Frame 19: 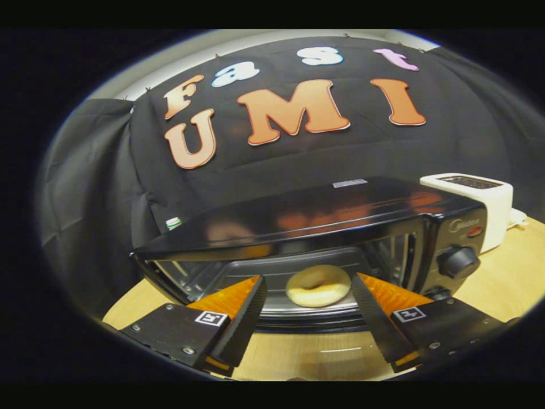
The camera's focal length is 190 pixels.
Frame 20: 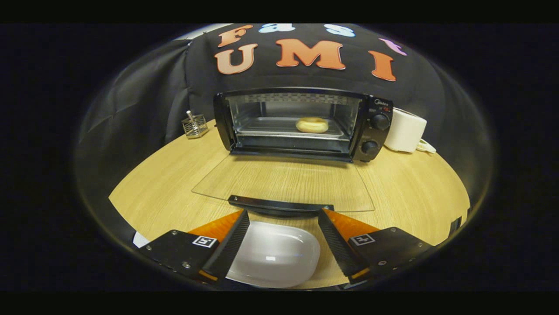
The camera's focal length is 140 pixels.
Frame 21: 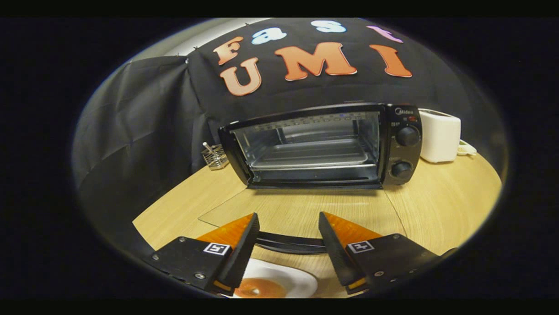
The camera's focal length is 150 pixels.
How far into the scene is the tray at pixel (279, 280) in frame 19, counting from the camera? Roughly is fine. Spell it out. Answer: Thirty centimetres
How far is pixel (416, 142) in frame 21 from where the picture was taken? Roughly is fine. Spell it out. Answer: Eighteen centimetres
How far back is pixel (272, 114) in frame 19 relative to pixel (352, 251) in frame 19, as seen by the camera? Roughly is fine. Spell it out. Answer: Thirty-four centimetres
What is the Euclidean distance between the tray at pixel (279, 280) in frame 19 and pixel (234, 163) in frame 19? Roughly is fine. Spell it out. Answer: Sixty-one centimetres
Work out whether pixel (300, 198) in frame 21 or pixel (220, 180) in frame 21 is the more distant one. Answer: Pixel (220, 180) in frame 21
